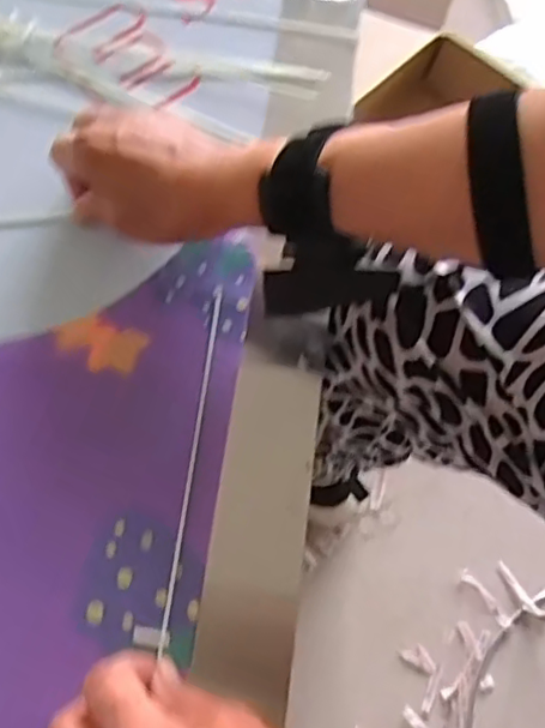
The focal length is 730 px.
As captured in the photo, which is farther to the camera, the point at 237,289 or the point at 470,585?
the point at 470,585

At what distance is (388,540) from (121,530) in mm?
524

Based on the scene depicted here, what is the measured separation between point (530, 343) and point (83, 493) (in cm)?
24.3

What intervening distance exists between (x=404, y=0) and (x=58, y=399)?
3.157 feet

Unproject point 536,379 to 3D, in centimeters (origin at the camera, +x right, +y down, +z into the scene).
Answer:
(13.2, 0.8, 37.7)

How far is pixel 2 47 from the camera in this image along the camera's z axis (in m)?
0.484

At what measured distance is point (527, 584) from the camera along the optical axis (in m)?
0.813

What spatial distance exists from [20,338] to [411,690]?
589 mm

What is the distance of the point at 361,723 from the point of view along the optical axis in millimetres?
763

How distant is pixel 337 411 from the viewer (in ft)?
1.665

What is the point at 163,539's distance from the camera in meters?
0.370

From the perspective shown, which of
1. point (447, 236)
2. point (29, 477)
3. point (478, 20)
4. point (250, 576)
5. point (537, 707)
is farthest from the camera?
point (478, 20)

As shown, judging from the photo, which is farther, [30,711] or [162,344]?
[162,344]

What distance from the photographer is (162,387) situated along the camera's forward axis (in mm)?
397

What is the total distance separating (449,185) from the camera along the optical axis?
1.029 ft

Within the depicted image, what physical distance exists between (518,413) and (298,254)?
0.139m

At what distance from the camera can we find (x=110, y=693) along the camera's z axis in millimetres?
293

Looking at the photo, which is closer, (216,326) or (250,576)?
(216,326)

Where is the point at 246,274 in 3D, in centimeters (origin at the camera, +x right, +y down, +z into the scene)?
(-1.6, -5.3, 43.1)

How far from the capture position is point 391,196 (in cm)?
32.7

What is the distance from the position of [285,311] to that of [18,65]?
0.261m

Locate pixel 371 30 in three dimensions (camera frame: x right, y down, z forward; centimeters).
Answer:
(14.6, -49.5, 110.0)

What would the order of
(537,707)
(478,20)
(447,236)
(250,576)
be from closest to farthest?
(447,236)
(250,576)
(537,707)
(478,20)
